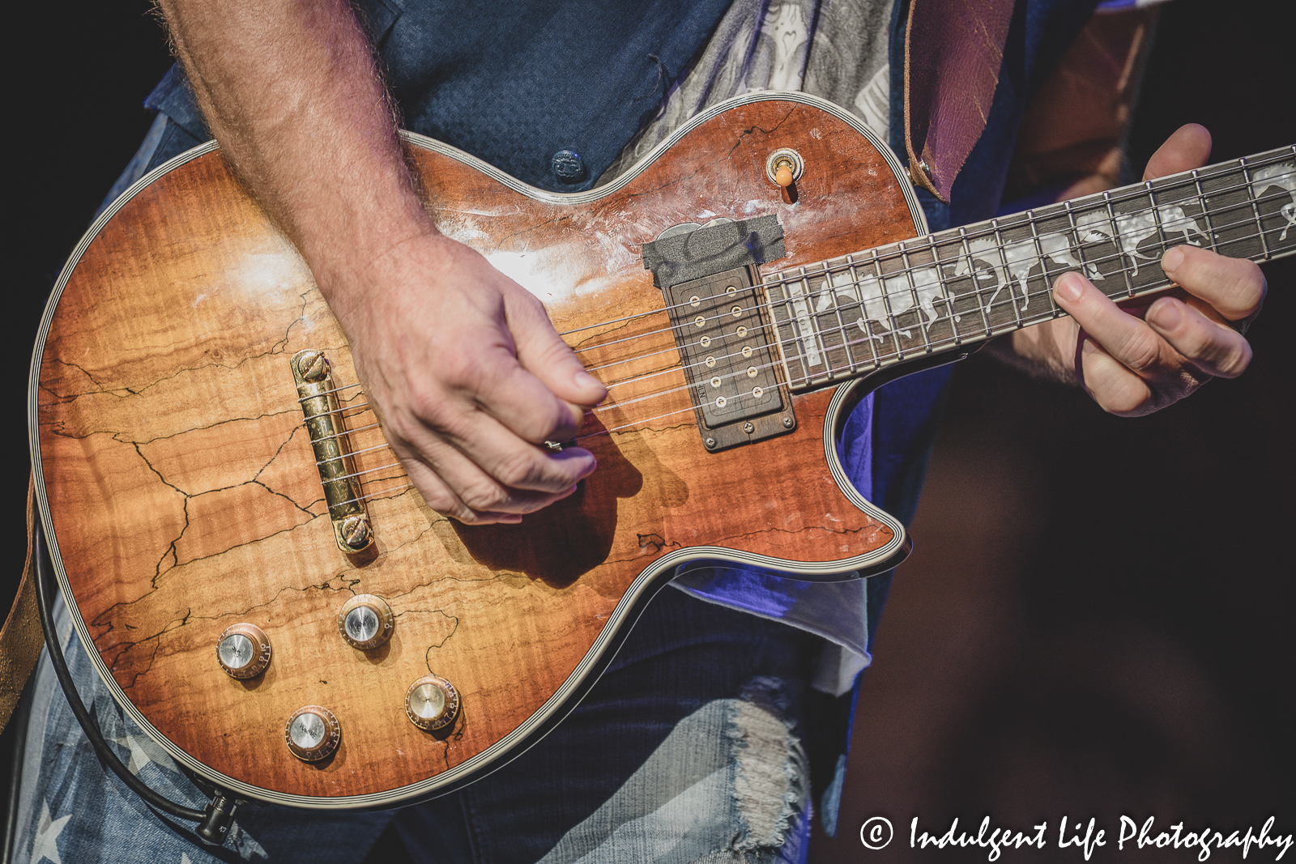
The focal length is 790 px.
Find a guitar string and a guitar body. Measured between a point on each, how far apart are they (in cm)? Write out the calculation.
Guitar string: pixel (894, 326), depth ≈ 37.7 cm
Guitar body: pixel (464, 598), depth ≈ 36.7 cm
Offset across the image ≈ 24.1 cm
Depth offset = 37.7 - 36.7 = 1.0 cm
Distance = √(offset across the image² + depth offset²) = √(24.1² + 1.0²) = 24.1 cm
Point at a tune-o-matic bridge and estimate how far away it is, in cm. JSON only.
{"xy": [332, 453], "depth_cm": 36.6}
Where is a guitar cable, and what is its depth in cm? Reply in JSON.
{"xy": [107, 757], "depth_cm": 40.0}
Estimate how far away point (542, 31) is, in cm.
43.1
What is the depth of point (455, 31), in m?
0.420
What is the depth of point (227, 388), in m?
0.373
